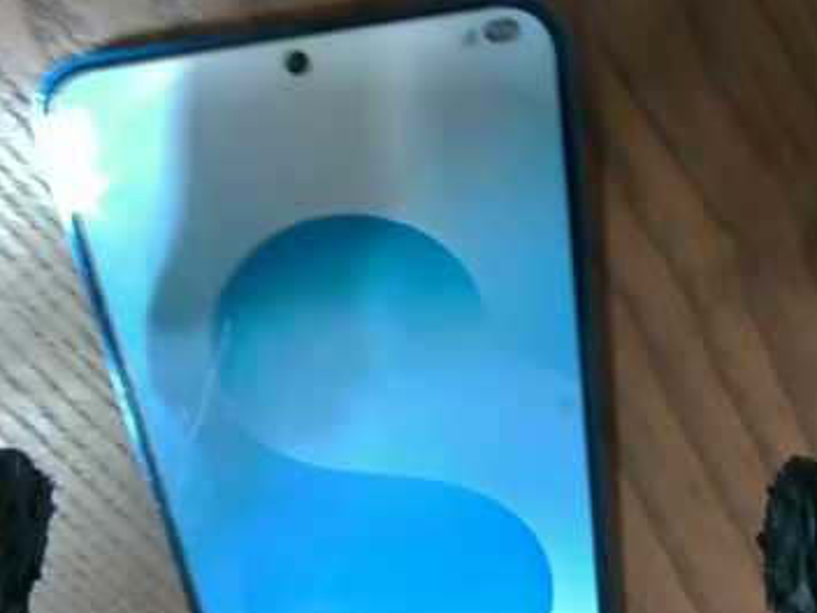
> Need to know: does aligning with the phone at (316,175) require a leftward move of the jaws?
yes
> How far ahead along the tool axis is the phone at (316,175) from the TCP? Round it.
3 cm
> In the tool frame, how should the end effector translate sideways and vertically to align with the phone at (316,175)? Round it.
1 cm to the left, 3 cm up
